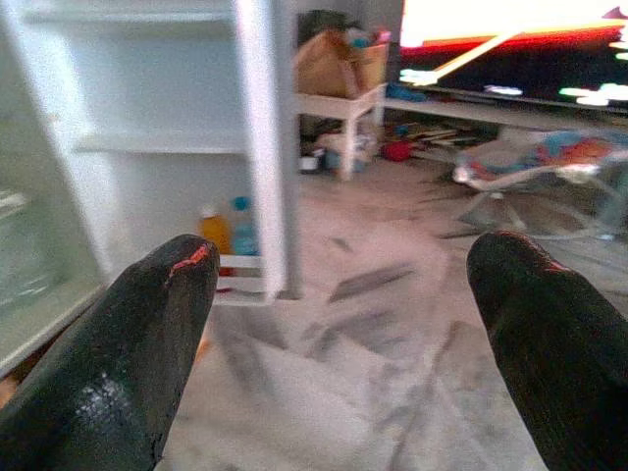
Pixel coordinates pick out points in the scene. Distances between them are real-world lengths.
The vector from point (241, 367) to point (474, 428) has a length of 57.1 cm.
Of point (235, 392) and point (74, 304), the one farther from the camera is point (235, 392).
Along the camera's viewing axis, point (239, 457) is 85.3 cm out.
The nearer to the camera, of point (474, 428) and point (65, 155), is point (65, 155).
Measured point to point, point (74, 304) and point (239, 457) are 47.2 cm apart.
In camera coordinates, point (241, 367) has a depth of 102.3 cm.
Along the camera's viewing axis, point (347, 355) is 106.0 cm out.
